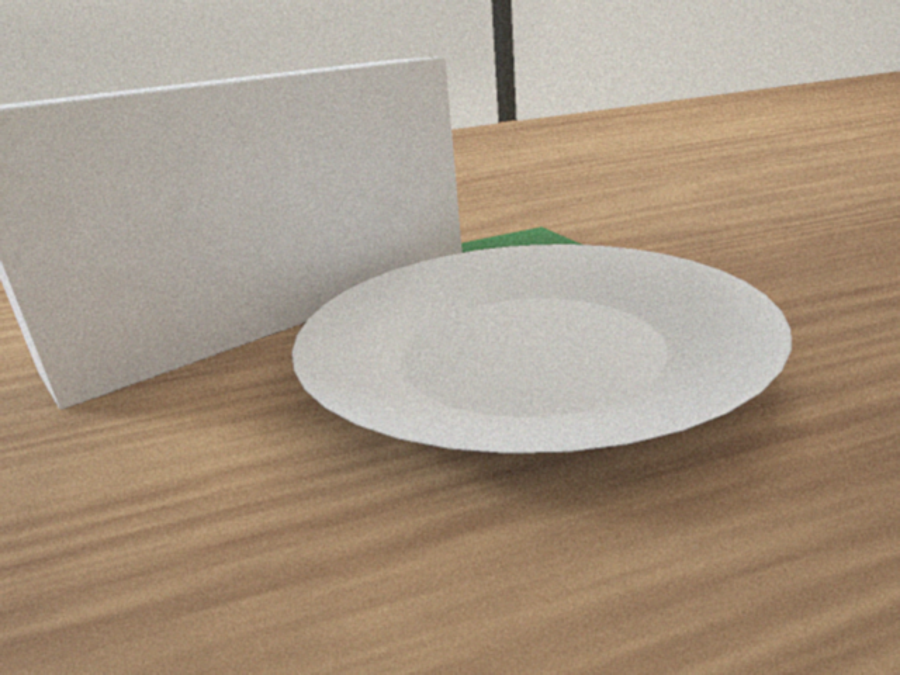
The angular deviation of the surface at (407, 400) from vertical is 69°.
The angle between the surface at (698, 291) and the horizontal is 21°.
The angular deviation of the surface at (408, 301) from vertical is 69°.
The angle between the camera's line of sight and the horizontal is 25°.
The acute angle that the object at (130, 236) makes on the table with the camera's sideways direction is 40°.
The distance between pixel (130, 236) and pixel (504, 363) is 17.1 cm.
